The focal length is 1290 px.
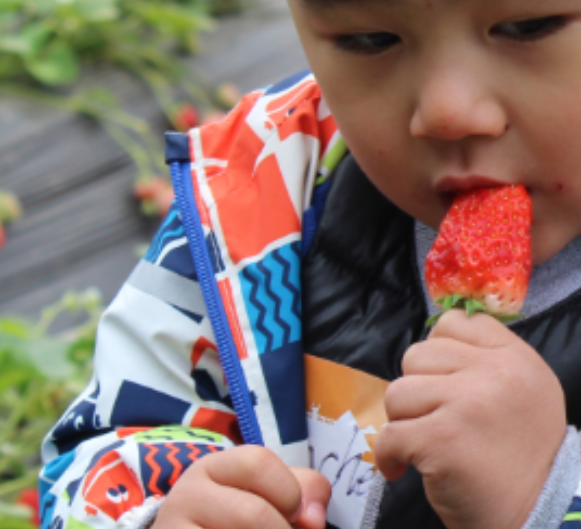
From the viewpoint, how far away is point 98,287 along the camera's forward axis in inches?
110

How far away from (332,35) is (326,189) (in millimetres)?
258

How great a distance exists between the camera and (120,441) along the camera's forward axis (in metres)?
1.21

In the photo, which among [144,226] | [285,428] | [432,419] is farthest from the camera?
[144,226]

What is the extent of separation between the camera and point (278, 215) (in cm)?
123

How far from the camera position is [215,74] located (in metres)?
3.25

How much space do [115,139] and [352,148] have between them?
6.60ft

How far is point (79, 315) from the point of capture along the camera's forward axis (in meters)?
2.71

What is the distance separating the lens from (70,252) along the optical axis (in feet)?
9.31

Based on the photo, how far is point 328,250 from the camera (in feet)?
4.05

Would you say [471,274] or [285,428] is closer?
[471,274]

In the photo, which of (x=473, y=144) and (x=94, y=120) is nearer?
(x=473, y=144)

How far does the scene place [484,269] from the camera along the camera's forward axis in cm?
99

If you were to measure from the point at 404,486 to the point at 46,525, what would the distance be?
1.14 ft

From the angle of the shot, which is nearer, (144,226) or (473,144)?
(473,144)

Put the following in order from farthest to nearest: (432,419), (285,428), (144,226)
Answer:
(144,226)
(285,428)
(432,419)

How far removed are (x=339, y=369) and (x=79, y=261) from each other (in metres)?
1.70

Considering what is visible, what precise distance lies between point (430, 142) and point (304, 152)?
26cm

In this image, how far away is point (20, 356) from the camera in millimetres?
2156

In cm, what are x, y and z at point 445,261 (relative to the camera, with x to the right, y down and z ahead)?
(12, 0, 100)

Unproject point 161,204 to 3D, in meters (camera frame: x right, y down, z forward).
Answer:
(-0.28, -0.13, 2.88)

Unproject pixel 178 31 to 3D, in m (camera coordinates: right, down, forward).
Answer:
(-0.28, -0.58, 3.26)

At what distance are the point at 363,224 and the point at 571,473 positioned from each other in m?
0.36
